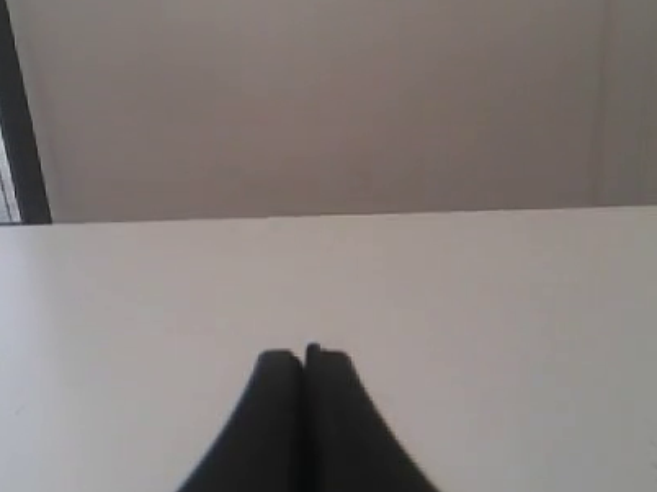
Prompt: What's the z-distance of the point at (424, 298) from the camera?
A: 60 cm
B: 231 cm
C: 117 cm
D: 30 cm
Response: A

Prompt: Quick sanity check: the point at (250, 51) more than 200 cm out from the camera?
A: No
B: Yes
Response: A

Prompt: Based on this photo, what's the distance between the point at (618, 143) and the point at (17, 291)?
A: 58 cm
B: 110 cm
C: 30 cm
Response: A

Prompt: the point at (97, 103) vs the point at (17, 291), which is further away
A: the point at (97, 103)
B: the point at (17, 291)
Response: A

